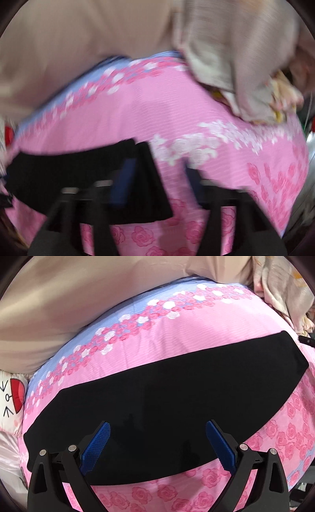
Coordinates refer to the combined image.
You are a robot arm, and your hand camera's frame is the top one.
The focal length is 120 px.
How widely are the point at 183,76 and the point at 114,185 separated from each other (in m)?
0.260

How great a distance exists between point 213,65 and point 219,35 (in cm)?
6.8

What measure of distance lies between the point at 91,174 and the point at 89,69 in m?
0.403

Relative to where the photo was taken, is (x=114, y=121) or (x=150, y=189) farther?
(x=114, y=121)

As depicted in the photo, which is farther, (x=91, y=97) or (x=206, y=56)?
(x=91, y=97)

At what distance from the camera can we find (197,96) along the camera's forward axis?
0.220m

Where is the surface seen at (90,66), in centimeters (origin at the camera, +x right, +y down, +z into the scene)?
(-25.1, -23.3, 36.1)

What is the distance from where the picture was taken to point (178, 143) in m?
0.174

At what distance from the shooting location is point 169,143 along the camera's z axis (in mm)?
177

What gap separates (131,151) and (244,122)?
0.226 meters

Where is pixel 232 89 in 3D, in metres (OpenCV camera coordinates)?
(0.148, -0.076, 0.197)

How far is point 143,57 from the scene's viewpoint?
0.359m

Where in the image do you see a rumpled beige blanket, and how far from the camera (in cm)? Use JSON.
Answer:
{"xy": [236, 59], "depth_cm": 15.1}

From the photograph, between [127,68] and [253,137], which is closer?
[253,137]

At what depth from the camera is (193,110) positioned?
202 millimetres

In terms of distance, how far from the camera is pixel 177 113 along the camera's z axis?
205 mm

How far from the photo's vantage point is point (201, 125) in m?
0.182

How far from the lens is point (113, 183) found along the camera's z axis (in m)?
0.075
